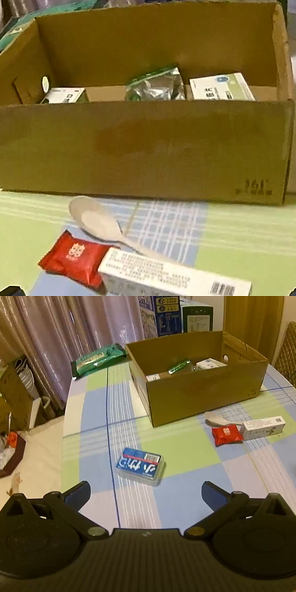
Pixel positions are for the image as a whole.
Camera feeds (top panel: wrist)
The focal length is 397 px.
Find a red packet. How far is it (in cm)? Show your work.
Location: (74, 259)
Opposite edges: (69, 278), (83, 239)
Span in the image = sqrt((83 - 69)^2 + (278 - 239)^2) = 41 px
True span ≈ 3.9 cm
Depth = focal length * true span / span in the image = 397 * 3.9 / 41 = 37.8 cm
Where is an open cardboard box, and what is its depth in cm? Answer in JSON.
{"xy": [137, 147], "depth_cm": 35.8}
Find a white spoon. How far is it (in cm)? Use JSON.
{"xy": [100, 227], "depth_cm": 39.1}
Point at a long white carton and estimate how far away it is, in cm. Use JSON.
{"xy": [177, 288], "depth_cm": 30.0}
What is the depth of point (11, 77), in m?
0.450
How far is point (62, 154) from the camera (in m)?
0.385
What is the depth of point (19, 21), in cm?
73.6
